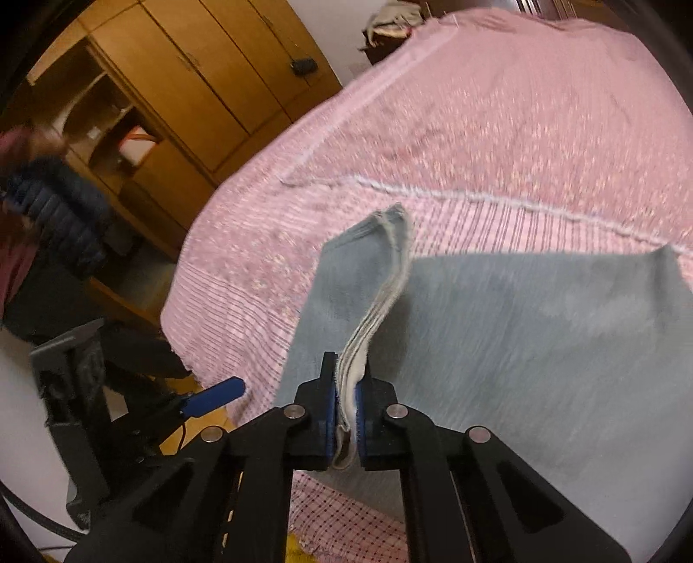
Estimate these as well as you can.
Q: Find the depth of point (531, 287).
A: ~0.133 m
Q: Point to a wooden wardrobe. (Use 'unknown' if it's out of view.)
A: (208, 87)
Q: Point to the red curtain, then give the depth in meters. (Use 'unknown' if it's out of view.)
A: unknown
